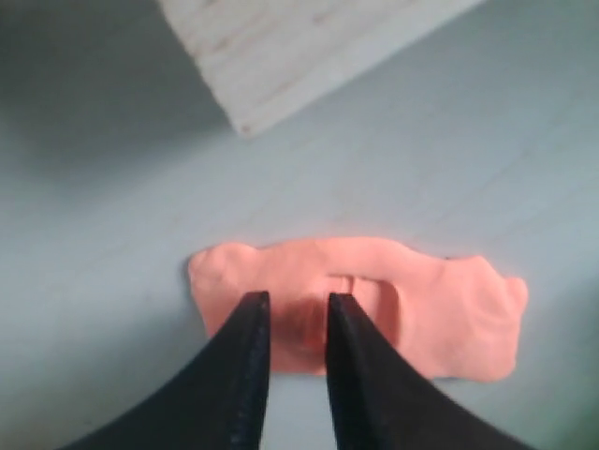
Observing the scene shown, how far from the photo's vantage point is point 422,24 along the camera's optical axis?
61 millimetres

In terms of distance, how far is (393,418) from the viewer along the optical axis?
67 millimetres

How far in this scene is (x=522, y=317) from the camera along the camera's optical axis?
13.4cm

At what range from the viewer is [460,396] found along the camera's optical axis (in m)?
0.14

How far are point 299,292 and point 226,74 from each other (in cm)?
7.9

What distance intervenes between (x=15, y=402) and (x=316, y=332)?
4.42 inches

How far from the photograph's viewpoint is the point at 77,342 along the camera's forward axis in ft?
0.50

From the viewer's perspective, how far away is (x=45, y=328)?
15.1 cm

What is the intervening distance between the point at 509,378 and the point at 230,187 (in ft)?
0.33

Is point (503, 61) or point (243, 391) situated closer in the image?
point (243, 391)

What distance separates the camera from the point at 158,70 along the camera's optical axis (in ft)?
0.41

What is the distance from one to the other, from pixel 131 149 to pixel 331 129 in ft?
0.19

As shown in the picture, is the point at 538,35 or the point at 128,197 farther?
the point at 128,197

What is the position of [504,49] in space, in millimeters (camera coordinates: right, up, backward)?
(51, 38, -115)

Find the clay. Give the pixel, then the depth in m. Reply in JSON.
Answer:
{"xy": [449, 309], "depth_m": 0.125}

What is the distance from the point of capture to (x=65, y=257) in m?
0.14

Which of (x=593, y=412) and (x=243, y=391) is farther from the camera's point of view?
(x=593, y=412)

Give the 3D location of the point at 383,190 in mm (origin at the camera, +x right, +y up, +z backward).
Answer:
(24, 4, -127)
